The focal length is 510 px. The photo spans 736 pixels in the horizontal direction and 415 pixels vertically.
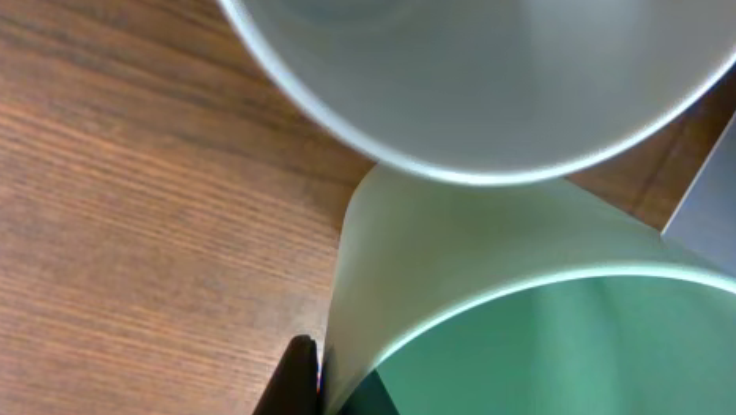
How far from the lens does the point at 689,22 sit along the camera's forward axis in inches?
2.73

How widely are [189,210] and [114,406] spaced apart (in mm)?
68

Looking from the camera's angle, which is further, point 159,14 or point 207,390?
point 207,390

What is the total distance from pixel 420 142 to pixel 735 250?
18.8 centimetres

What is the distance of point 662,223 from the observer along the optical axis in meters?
0.189

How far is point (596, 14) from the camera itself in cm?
8.4

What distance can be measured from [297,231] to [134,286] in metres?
0.049

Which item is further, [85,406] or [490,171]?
[85,406]

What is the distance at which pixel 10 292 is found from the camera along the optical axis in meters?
0.132

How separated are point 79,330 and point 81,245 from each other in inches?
1.05

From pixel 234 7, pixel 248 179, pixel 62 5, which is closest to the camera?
pixel 234 7

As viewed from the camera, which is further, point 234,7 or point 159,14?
point 159,14

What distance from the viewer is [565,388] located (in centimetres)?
13.8

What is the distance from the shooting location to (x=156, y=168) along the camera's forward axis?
0.132m

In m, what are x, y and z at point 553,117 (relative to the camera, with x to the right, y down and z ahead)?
(0.026, -0.013, 0.073)

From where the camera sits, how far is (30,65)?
0.377 feet

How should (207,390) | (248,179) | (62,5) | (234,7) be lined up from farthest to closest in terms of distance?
1. (207,390)
2. (248,179)
3. (62,5)
4. (234,7)

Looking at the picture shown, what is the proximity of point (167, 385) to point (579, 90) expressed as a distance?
14.2 cm

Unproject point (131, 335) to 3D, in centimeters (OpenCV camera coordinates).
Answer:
(-6.9, 3.7, 14.7)

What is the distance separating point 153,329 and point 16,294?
38 millimetres

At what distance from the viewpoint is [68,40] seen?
4.54 inches

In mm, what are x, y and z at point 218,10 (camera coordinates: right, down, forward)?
(-37, -49, 123)

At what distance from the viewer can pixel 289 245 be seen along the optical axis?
0.151 metres
